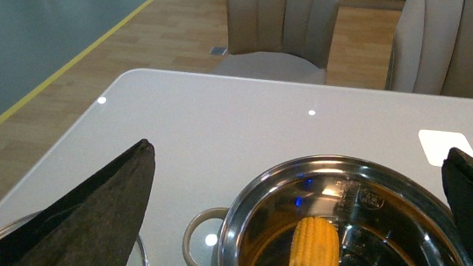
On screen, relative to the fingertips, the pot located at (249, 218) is lower.
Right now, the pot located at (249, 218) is 273 millimetres from the gripper tips.
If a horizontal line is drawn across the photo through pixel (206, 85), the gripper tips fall below it.
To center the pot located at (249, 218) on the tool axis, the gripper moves 24 millimetres to the left and 223 millimetres down.
